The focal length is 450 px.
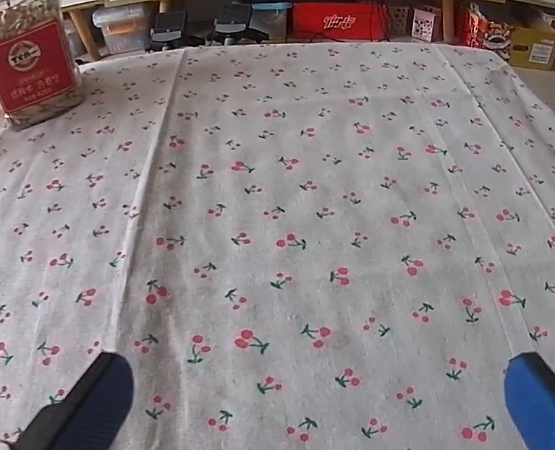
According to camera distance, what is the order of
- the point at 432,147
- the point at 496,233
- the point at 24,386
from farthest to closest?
the point at 432,147
the point at 496,233
the point at 24,386

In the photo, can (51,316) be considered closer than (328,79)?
Yes

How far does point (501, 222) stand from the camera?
0.289m

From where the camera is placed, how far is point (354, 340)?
0.767ft

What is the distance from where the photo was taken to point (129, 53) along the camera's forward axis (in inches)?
51.40

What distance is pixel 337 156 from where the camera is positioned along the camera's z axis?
346 mm

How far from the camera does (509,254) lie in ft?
0.879

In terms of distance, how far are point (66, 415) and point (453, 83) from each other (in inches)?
17.82

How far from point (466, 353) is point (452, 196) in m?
0.130

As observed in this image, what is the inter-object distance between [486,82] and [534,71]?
3.164ft

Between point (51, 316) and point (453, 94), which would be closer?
point (51, 316)

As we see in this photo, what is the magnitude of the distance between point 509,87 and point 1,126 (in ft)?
1.853

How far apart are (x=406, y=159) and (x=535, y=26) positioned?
130.0 cm

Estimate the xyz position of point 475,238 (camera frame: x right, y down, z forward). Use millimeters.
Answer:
(133, 9, 280)

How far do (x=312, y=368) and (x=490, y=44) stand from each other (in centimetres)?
124.3

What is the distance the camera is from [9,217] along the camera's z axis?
31.2cm

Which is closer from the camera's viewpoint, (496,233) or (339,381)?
(339,381)

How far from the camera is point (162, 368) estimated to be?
226 mm

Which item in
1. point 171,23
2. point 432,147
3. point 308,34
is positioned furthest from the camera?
point 308,34

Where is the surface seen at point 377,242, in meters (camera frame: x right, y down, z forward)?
(0.064, 0.011, 0.283)

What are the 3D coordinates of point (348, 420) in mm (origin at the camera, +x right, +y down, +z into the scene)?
(33, 96, 202)

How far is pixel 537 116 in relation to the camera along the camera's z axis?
15.74 inches

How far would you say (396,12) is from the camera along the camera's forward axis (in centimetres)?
123.8
